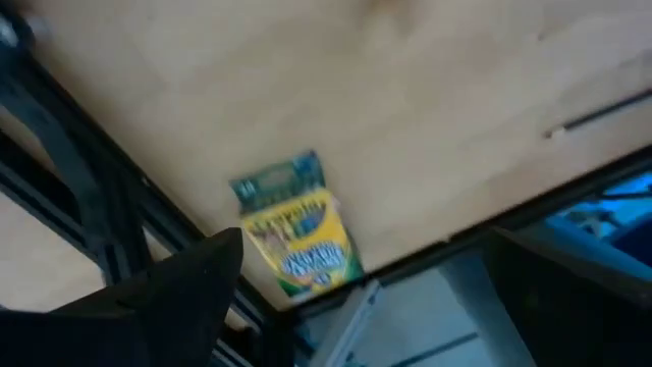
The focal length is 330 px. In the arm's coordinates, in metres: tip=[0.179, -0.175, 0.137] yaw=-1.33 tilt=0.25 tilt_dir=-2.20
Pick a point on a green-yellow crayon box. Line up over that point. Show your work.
Green-yellow crayon box: pixel (290, 218)
Where the gripper would land: (309, 107)
Gap right in the picture ≈ -0.021 m
Gap up in the picture ≈ -0.079 m
Picture right, in the arm's axes = (cos(yaw), sin(yaw)) = (cos(-1.33), sin(-1.33)) = (0.238, -0.971)
Picture up, in the arm's axes = (-sin(yaw), cos(yaw)) = (0.971, 0.238)
Move = gap right * picture right + gap up * picture up = -0.021 * (0.238, -0.971) + (-0.079) * (0.971, 0.238) = (-0.082, 0.002) m
New position = tip + move = (0.179, -0.175) + (-0.082, 0.002) = (0.097, -0.173) m
Length of the move = sqrt((-0.082)^2 + 0.002^2) = 0.082 m
Lined up to begin with (within 0.02 m)? 0.082 >= 0.02, so no
